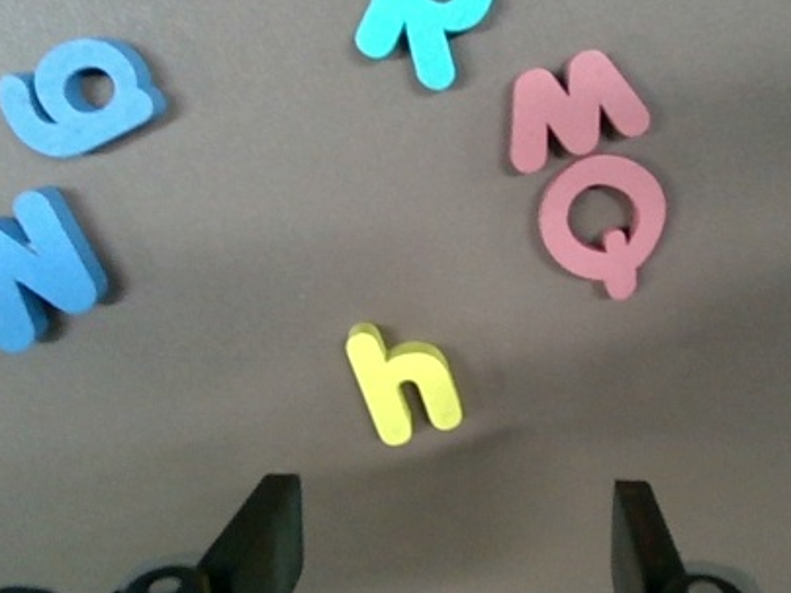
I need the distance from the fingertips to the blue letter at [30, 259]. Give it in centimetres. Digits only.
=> 12.3
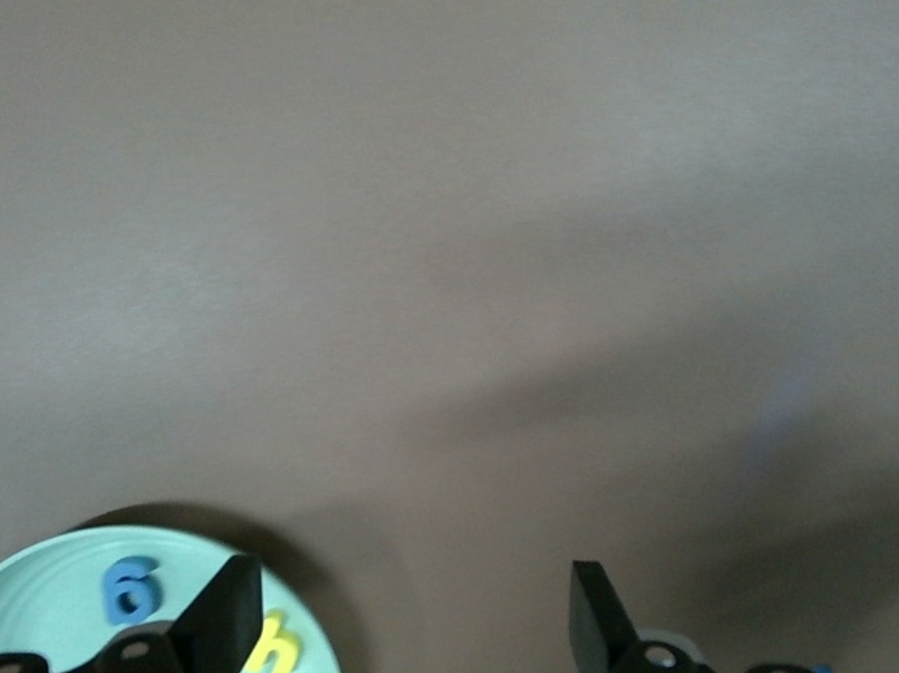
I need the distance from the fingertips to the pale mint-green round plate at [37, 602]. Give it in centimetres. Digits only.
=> 24.8
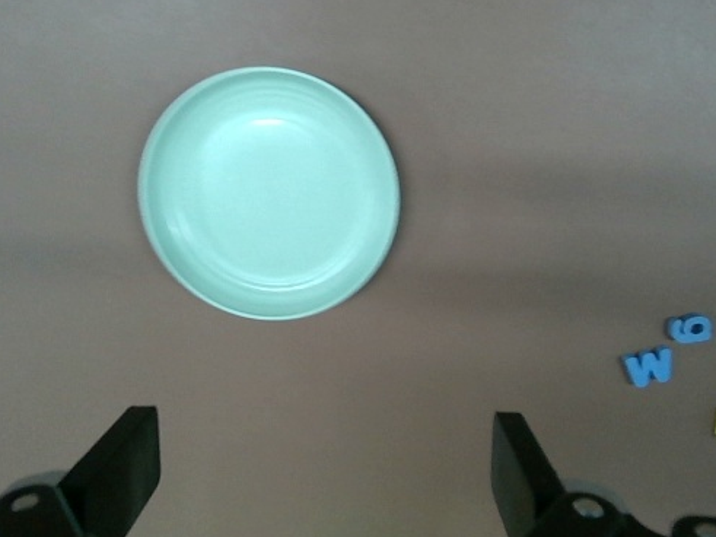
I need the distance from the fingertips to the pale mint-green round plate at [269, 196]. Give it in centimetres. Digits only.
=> 31.6
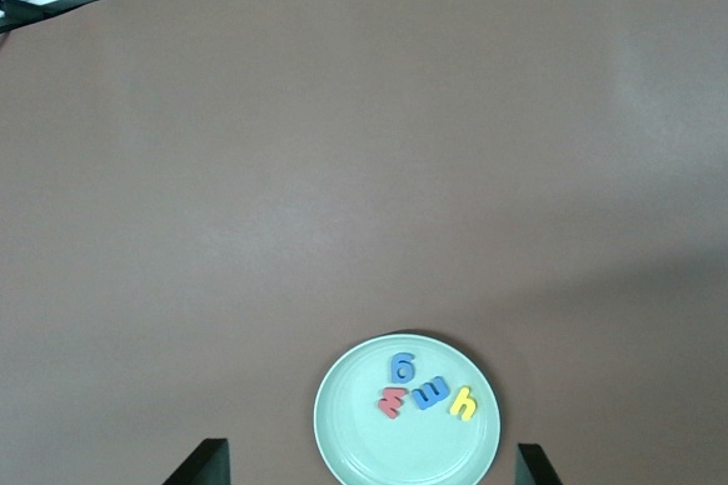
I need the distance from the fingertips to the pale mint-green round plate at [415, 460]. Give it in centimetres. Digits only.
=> 40.5
